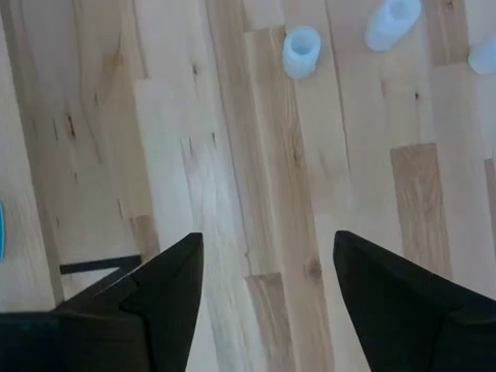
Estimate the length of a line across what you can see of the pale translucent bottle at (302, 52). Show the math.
Physical size: about 3.2 cm
Edge pixels: (283, 52), (319, 52)
Size in pixels = 319 - 283 = 36 px
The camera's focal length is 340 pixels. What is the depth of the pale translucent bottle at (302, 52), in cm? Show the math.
Distance from the camera = focal length * physical size / size in pixels = 340 * 3.2 / 36 = 30.2 cm
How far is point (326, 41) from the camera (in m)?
0.349
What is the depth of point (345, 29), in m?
0.346
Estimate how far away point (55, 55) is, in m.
0.382
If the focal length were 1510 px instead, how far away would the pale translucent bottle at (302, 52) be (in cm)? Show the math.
Distance from the camera = focal length * physical size / size in pixels = 1510 * 3.2 / 36 = 134.2 cm
